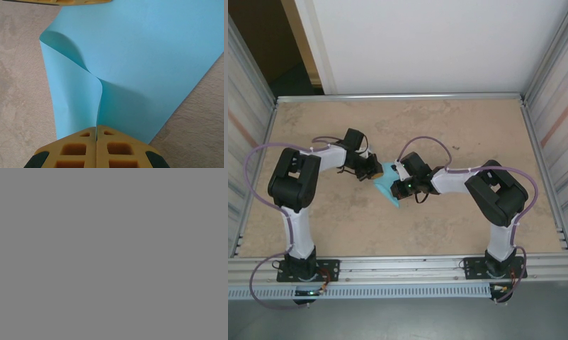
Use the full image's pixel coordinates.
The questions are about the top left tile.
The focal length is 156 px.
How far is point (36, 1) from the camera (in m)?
0.09
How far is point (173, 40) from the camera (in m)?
0.08
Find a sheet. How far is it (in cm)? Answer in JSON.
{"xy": [149, 50], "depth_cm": 8.3}
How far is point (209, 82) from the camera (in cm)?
7.1
